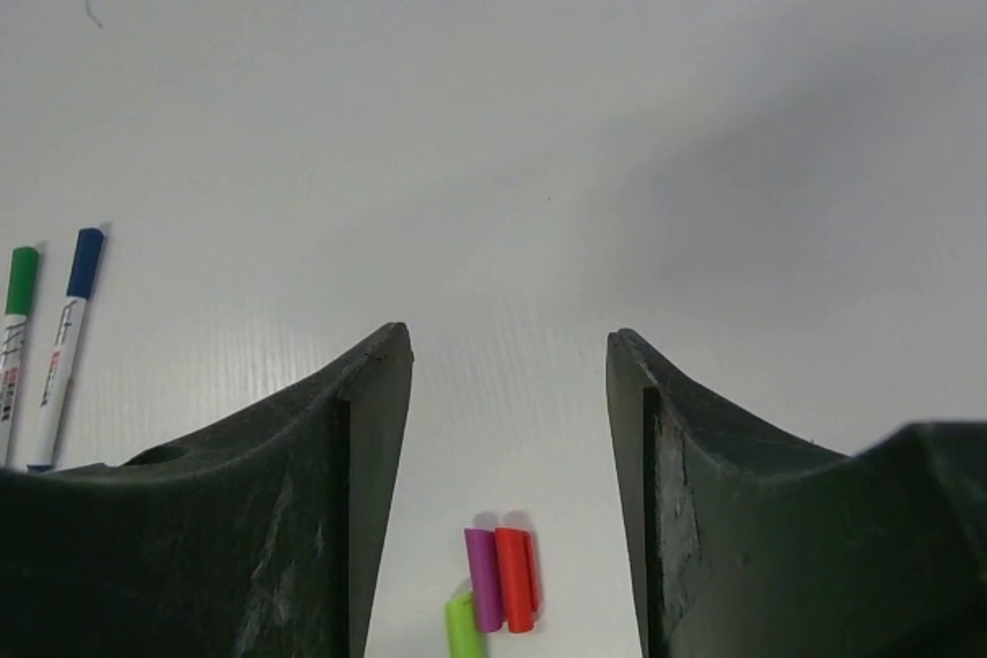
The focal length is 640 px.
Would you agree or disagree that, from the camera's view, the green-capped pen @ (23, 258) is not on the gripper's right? Agree.
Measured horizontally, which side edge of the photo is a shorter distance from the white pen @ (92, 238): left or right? Left.
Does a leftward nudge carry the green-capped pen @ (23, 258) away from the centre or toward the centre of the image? Away from the centre.
